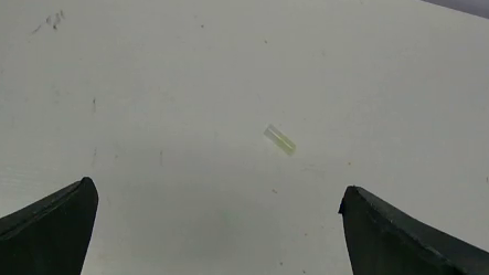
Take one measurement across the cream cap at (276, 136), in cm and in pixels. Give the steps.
True span ≈ 4.3 cm
Endpoints: (266, 127), (294, 152)
Apparent span = √((294 − 266)² + (152 − 127)²) = 38 px
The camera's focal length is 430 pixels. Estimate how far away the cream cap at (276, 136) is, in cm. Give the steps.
Distance from the camera = focal length × true span ÷ apparent span = 430 × 4.3 ÷ 38 = 48.7 cm
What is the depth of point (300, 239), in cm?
45.7
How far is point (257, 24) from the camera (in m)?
0.552
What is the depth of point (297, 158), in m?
0.495
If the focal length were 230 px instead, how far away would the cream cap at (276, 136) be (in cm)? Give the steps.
Distance from the camera = focal length × true span ÷ apparent span = 230 × 4.3 ÷ 38 = 26.0 cm
